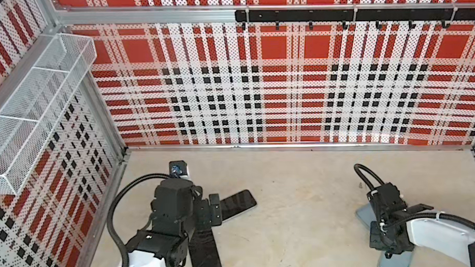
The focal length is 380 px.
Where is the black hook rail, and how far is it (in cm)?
(272, 15), 89.4 cm
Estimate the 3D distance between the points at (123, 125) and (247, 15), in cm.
56.0
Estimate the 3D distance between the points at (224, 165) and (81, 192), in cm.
41.6
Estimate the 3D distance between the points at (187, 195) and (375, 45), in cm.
66.5
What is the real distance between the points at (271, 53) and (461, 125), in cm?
64.9
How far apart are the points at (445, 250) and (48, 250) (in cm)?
88.1
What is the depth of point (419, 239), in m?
0.685
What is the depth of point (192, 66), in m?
1.053
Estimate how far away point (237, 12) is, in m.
0.892
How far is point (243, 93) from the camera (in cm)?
113.2
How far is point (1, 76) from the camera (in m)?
0.762
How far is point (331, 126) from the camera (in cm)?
124.7
